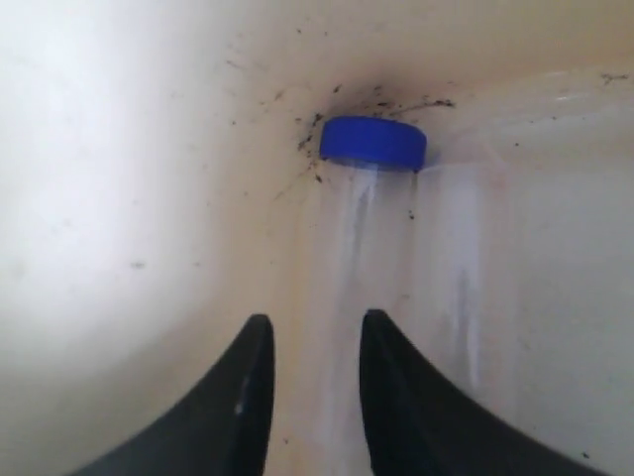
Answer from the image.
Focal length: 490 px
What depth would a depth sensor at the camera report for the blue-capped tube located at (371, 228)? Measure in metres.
Its depth is about 0.172 meters.
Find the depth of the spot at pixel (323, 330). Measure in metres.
I'd say 0.174 meters.
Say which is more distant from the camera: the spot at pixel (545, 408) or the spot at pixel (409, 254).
The spot at pixel (409, 254), I'd say.
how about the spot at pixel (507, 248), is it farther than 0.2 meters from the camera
no
